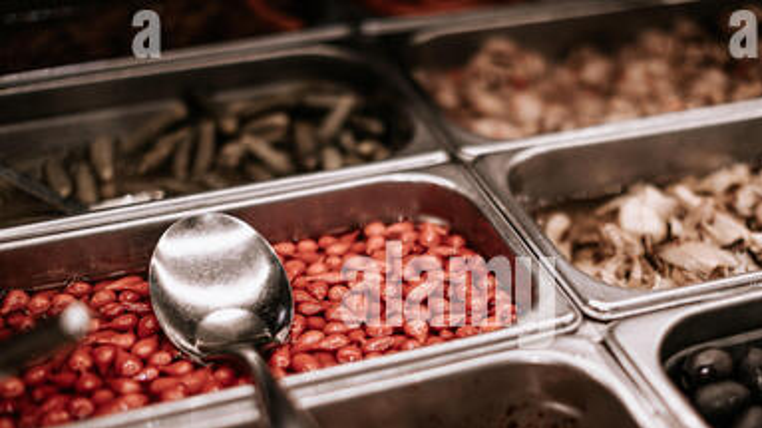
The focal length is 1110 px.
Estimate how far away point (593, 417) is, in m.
0.54
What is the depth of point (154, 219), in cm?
61.7
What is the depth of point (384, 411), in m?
0.53
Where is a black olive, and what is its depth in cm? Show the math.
Location: (721, 401)
Endpoints: (697, 407), (749, 393)
Span in pixels = √((749 − 697)² + (407 − 393)²) = 54 px
True span ≈ 2.5 cm
Depth = focal length × true span / span in pixels = 1110 × 2.5 / 54 = 51.4 cm
